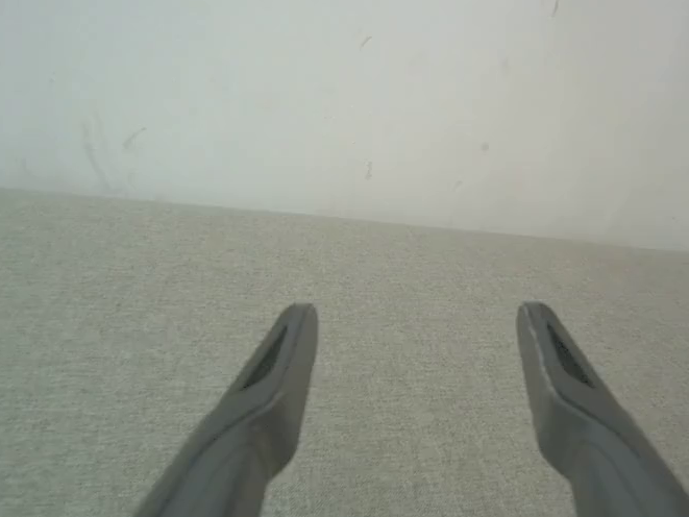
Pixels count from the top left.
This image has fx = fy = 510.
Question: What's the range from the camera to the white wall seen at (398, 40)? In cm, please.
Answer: It's about 50.0 cm away.

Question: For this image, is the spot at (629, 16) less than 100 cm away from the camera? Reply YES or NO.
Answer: YES

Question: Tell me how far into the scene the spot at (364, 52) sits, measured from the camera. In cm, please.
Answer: Around 50.5 cm.

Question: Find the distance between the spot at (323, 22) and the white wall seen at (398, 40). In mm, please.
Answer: Best guess: 72 mm.

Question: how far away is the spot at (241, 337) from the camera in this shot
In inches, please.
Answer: Maybe 11.2 in.

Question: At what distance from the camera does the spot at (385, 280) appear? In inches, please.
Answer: Estimated at 14.0 in.

